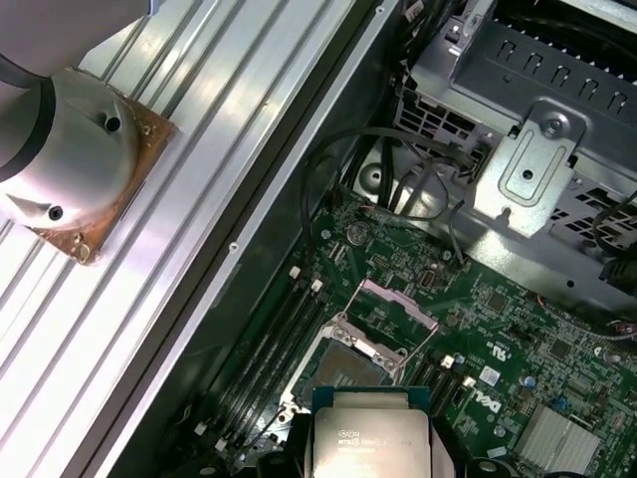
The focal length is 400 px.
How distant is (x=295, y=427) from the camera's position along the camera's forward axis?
0.462 feet

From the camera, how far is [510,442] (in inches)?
11.83

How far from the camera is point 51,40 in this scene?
0.670ft

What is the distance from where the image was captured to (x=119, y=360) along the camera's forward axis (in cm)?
35.1

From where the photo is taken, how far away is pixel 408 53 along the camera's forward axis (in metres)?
0.26

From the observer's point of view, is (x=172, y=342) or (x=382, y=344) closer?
(x=172, y=342)

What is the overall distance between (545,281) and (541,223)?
108mm

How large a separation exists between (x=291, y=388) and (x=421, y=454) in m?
0.19

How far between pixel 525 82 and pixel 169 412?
32.9 cm

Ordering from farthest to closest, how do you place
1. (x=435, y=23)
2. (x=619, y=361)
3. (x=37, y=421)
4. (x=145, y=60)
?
(x=145, y=60), (x=37, y=421), (x=619, y=361), (x=435, y=23)

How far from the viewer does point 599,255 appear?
32.7cm

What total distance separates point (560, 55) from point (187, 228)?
1.046ft

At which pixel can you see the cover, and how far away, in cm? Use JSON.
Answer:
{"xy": [398, 300], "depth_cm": 27.0}

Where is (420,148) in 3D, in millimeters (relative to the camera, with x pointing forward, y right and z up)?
(344, 88, 82)

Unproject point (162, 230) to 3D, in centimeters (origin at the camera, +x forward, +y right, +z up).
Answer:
(36.7, -14.5, 1.2)

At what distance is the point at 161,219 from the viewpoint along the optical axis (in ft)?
1.21

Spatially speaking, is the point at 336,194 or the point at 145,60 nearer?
the point at 336,194

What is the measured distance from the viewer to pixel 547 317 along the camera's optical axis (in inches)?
12.24
